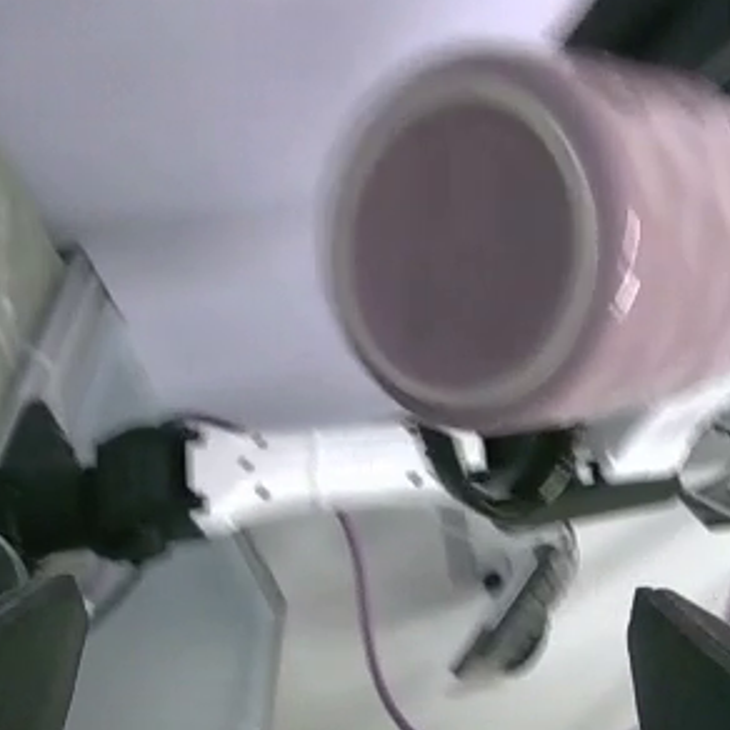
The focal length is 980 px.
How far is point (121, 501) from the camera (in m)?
0.65
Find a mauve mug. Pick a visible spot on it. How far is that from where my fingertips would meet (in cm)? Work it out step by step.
Where the fingertips would meet: pixel (352, 603), depth ≈ 14.9 cm
Mauve mug: pixel (558, 228), depth ≈ 19.7 cm
Ahead = object depth − fingertip depth = 19.7 − 14.9 = 4.8 cm
Right of the fingertips ≈ 4.0 cm
Down from the fingertips ≈ -7.0 cm
Total distance = √(ahead² + right² + down²) = √(4.8² + 4.0² + (-7.0)²) = 9.4 cm
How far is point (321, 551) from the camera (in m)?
1.20
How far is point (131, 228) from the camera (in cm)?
86.5
